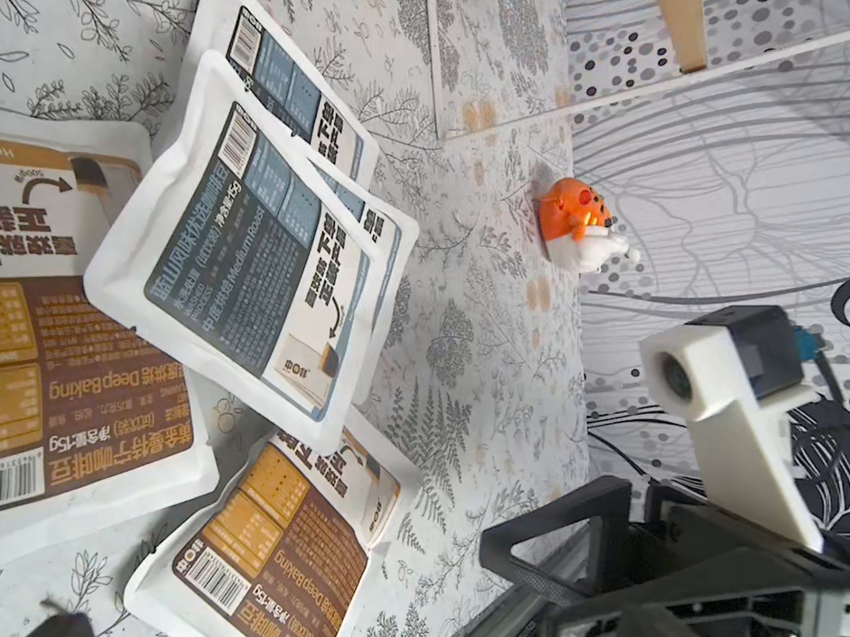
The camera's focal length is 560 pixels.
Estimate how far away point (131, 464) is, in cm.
16.8
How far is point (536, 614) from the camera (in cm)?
48.0
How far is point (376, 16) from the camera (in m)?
0.345
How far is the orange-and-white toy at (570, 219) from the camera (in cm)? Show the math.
Real size ≈ 8.8 cm
Opposite edges: (551, 187), (600, 268)
Size in pixels = √((600 − 551)² + (268 − 187)²) = 95 px
Distance from the camera = focal length × real size ÷ size in pixels = 560 × 8.8 ÷ 95 = 51.9 cm
